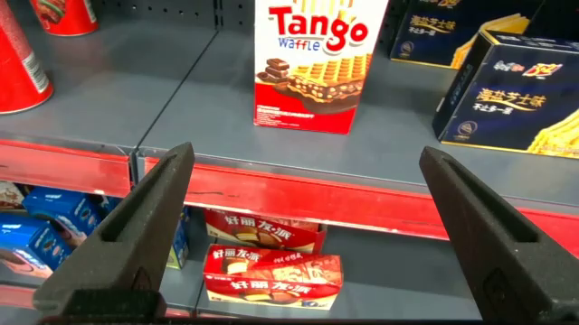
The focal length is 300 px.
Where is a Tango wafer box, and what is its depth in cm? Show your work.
Location: (311, 62)
Opposite edges: (255, 66), (369, 67)
Size in pixels = √((369 - 255)² + (67 - 66)²) = 114 px
Real size ≈ 9.7 cm
Depth = focal length × real size / size in pixels = 300 × 9.7 / 114 = 25.5 cm
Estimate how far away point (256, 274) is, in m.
0.487
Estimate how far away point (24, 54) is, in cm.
27.3
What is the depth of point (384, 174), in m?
0.262
